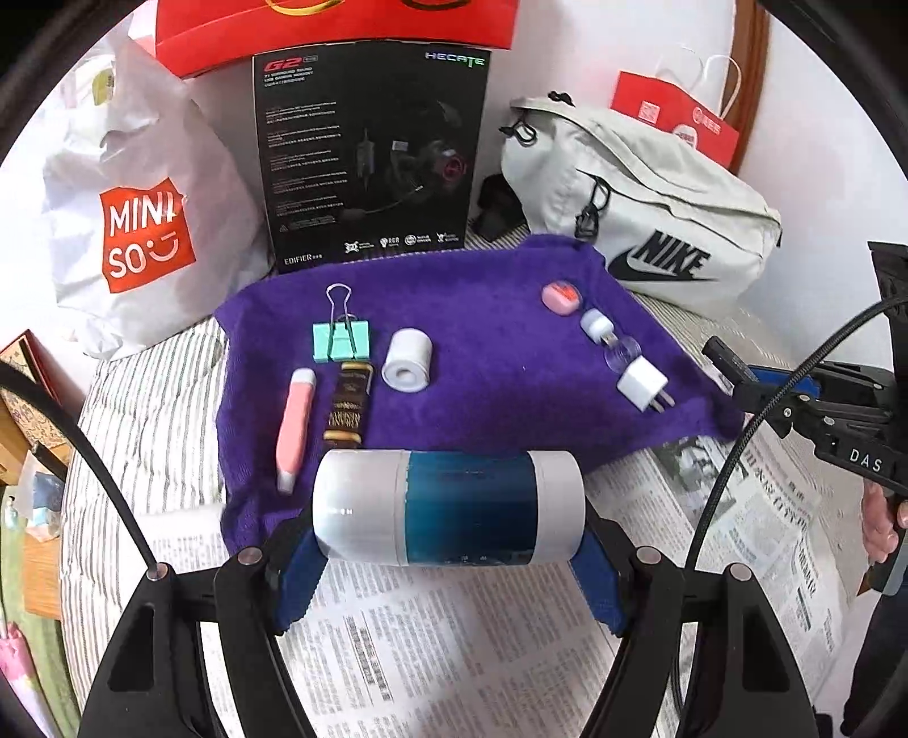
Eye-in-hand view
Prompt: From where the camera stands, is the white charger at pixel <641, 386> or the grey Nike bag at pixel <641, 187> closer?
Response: the white charger

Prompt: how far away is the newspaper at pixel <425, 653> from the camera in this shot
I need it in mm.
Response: 137 mm

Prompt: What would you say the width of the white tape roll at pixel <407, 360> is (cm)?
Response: 2.8 cm

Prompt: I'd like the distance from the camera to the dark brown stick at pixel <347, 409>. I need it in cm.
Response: 20.7 cm

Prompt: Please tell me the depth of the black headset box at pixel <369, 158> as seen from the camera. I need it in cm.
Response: 26.0 cm

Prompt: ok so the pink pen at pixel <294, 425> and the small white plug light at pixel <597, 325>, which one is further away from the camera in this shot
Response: the small white plug light

